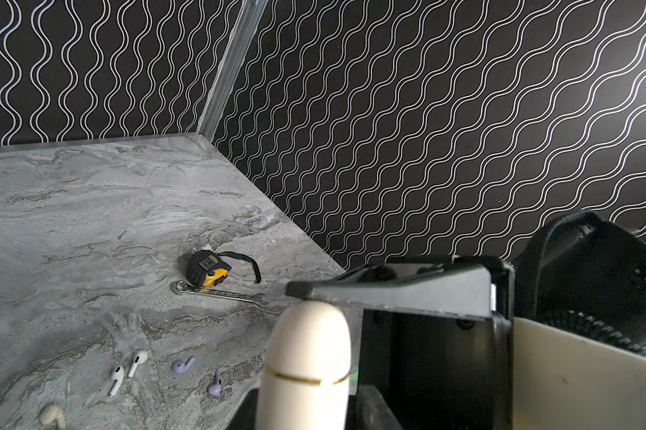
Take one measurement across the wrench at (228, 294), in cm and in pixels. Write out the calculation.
Actual span ≈ 17.1 cm
Endpoints: (171, 286), (264, 299)
Span in the image = sqrt((264 - 171)^2 + (299 - 286)^2) = 94 px
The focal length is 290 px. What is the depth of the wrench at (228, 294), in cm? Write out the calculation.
Depth = focal length * actual span / span in the image = 290 * 17.1 / 94 = 52.8 cm
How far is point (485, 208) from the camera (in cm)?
66.0
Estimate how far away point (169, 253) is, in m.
0.523
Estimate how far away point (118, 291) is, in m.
0.429
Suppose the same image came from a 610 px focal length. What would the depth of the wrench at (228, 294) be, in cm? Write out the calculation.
Depth = focal length * actual span / span in the image = 610 * 17.1 / 94 = 111.0 cm
